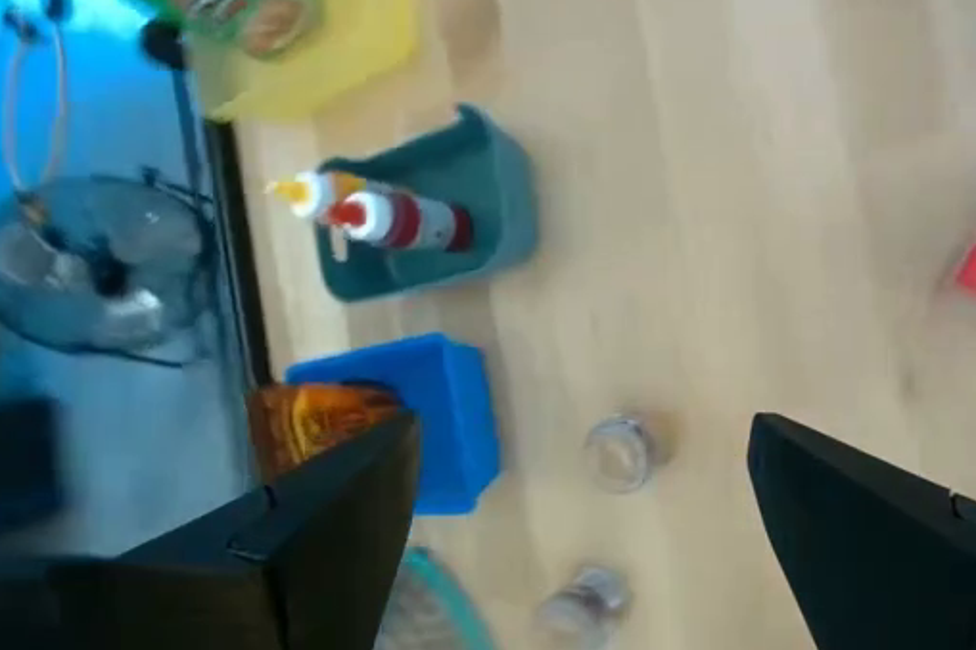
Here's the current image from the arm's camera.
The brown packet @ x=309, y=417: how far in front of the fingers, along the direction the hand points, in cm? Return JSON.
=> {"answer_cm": 27.1}
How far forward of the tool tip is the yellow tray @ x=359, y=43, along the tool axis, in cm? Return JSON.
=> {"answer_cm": 40.8}
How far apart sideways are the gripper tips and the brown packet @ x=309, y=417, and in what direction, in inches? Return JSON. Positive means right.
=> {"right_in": -6.1}
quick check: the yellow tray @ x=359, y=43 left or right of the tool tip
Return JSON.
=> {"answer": "left"}
